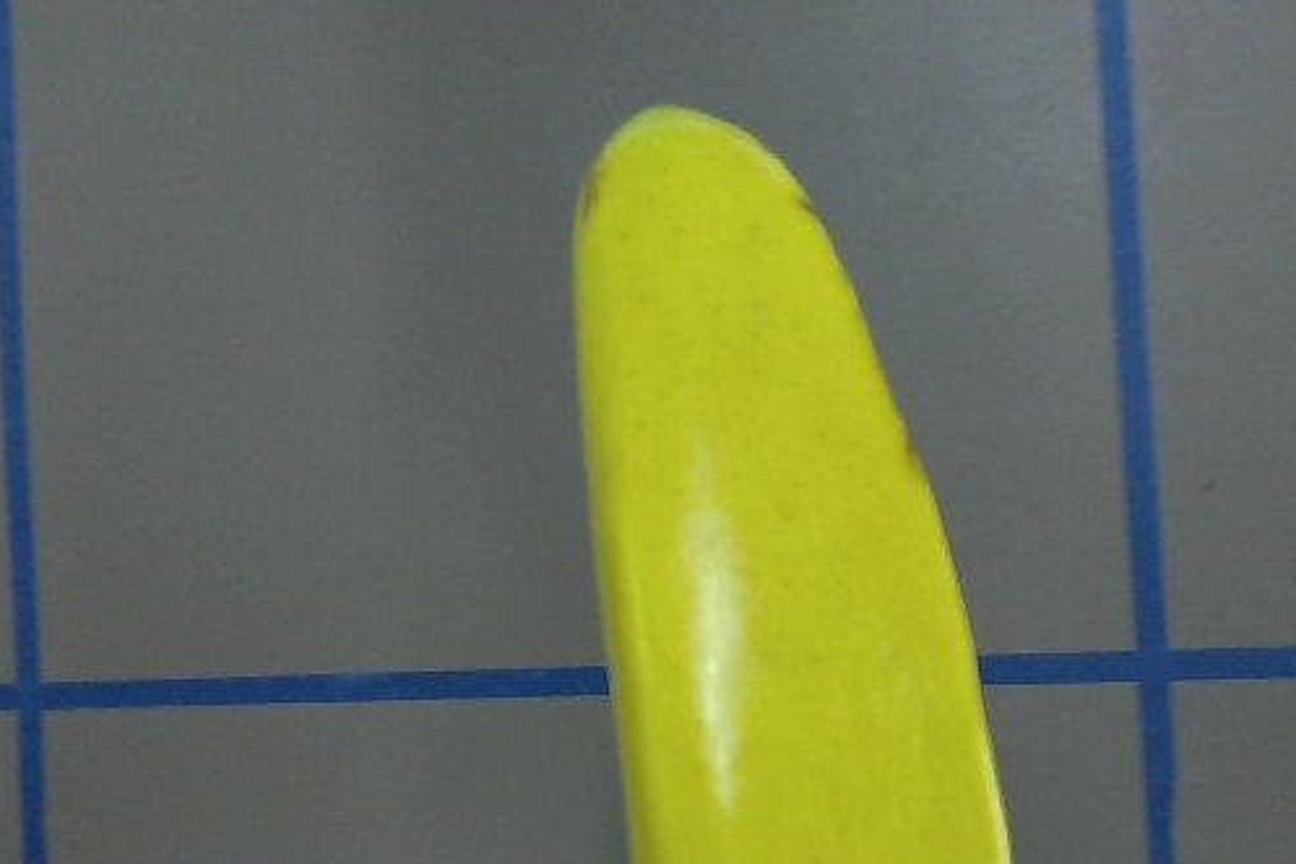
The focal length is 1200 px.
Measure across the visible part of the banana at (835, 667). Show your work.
Physical size: about 4.0 cm
Edges: (614, 694), (973, 651)
Size in pixels = sqrt((973 - 614)^2 + (694 - 651)^2) = 362 px
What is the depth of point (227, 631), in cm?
42.9
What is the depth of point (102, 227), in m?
0.439
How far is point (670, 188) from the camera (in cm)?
15.5
